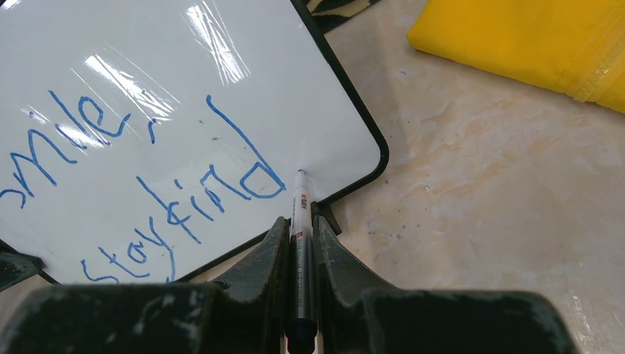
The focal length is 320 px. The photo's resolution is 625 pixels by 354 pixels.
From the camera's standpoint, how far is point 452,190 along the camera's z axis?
22.5cm

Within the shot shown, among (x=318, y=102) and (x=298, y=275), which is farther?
(x=318, y=102)

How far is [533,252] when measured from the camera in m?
0.192

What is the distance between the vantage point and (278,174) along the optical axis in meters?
0.218

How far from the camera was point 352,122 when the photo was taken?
0.200m

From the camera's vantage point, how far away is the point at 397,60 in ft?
0.933

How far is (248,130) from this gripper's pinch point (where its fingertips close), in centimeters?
8.4

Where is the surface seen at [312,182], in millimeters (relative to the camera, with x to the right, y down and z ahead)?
(-1, 2, 220)

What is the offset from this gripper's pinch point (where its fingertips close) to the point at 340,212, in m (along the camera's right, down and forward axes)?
(0.026, 0.007, 0.106)

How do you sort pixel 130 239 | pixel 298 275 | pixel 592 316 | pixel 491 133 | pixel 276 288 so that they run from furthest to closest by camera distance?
pixel 130 239 → pixel 491 133 → pixel 592 316 → pixel 298 275 → pixel 276 288

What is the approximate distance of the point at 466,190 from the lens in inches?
8.67

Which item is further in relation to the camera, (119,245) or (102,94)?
(119,245)

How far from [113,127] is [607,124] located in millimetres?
315

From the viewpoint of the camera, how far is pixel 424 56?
274mm

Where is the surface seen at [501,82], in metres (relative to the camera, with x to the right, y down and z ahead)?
(0.141, -0.072, 0.236)

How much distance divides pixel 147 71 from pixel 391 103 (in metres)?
0.186

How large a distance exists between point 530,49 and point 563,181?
0.087 metres

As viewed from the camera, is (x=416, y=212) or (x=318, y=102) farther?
(x=416, y=212)

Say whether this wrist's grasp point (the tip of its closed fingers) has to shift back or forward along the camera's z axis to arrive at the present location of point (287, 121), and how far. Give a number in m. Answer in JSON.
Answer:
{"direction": "forward", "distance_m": 0.052}

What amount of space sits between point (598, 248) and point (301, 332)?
0.629ft

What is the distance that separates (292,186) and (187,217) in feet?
0.275

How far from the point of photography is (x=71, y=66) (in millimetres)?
189

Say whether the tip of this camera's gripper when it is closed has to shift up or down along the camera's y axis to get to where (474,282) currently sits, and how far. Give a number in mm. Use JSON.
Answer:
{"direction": "down", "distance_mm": 45}

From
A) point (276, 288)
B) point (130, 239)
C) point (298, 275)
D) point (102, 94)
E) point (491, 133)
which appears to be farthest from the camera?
point (130, 239)

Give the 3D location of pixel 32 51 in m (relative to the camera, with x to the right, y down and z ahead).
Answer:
(-0.165, -0.075, 0.186)

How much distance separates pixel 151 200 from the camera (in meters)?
0.231

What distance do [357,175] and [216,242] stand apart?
120mm
